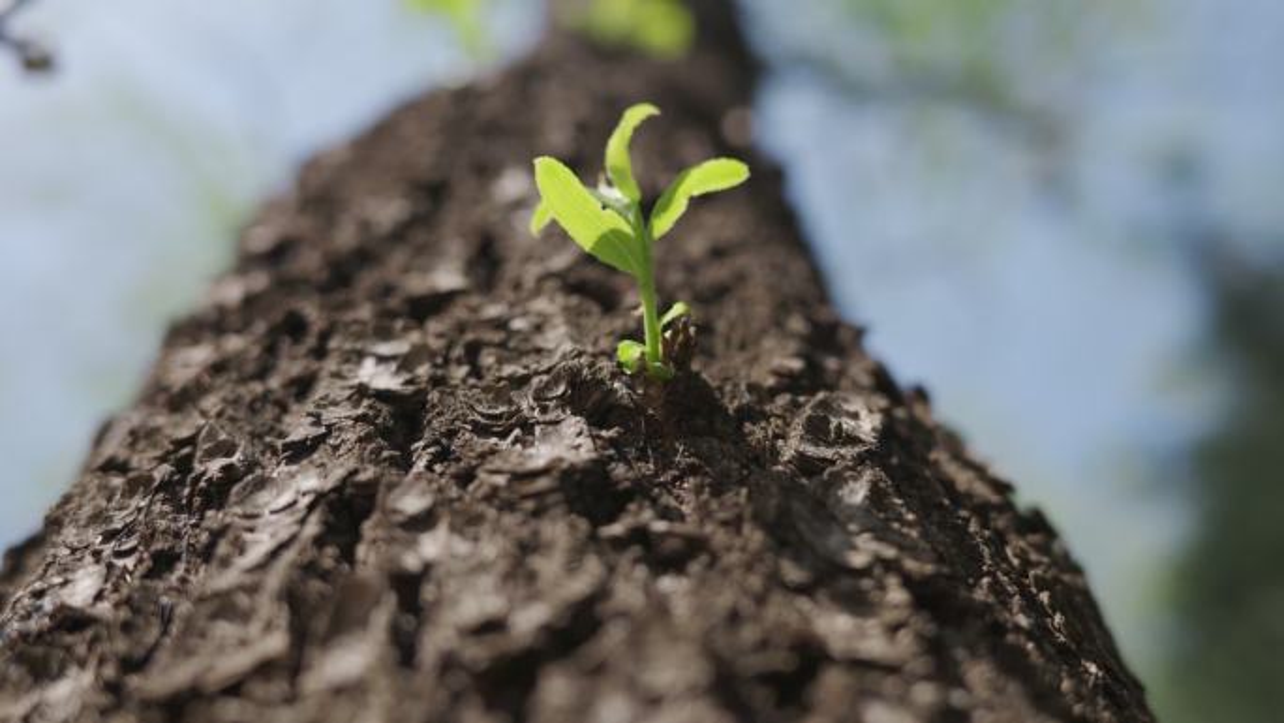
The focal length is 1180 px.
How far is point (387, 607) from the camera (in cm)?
15.1
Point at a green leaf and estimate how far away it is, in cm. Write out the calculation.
Location: (586, 216)
Edge pixels: (535, 160), (639, 273)
Span in pixels = √((639 − 535)² + (273 − 160)²) = 154 px
True span ≈ 2.4 cm
Distance = focal length × true span / span in pixels = 1180 × 2.4 / 154 = 18.4 cm
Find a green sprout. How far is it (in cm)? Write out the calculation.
Location: (629, 226)
Edge pixels: (624, 113), (656, 378)
Span in pixels = √((656 − 624)² + (378 − 113)²) = 267 px
True span ≈ 4.2 cm
Distance = focal length × true span / span in pixels = 1180 × 4.2 / 267 = 18.6 cm
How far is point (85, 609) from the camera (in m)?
0.170
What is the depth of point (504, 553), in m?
0.156
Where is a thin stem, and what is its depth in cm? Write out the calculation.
Location: (650, 301)
Edge pixels: (642, 224), (654, 363)
Span in pixels = √((654 − 642)² + (363 − 224)²) = 140 px
True span ≈ 2.2 cm
Distance = focal length × true span / span in pixels = 1180 × 2.2 / 140 = 18.5 cm
